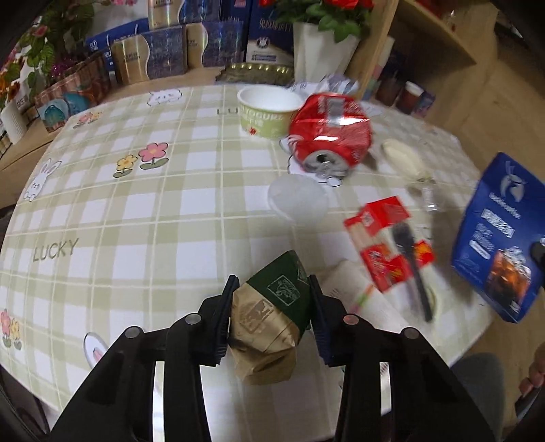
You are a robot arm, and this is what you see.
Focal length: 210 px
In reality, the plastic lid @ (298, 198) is 6.6 centimetres wide.
